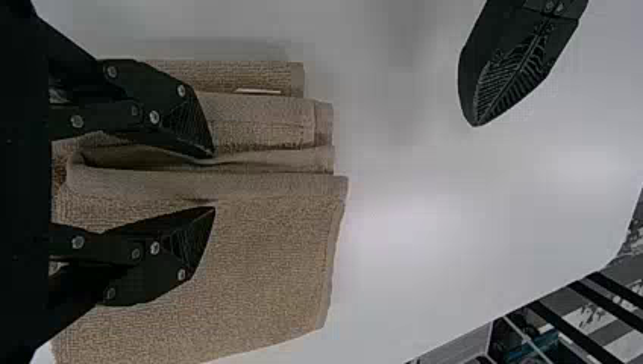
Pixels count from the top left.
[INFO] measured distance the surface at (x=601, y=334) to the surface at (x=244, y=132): 383.8 centimeters
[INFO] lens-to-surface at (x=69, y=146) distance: 17.1 centimeters
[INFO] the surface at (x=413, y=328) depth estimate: 39.2 centimeters
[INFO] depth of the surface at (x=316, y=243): 23.9 centimeters
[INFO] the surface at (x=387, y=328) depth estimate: 37.4 centimeters
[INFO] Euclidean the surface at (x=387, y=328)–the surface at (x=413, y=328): 4.0 centimeters
